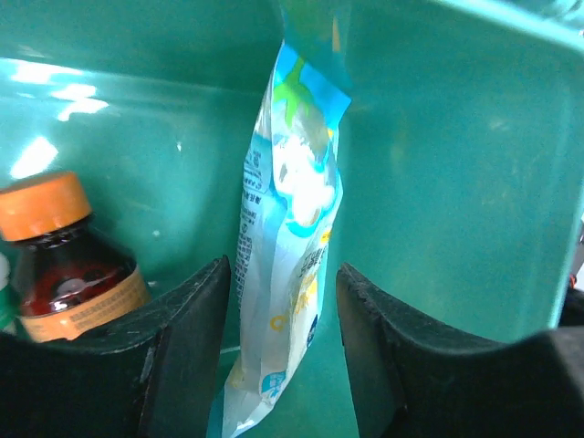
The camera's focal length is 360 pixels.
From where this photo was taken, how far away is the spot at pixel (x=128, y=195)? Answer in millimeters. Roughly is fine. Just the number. 158
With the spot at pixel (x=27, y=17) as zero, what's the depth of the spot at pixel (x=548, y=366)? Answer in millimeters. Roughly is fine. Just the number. -81
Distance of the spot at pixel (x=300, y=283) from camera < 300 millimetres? yes
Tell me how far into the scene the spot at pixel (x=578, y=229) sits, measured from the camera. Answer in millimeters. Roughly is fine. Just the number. 110
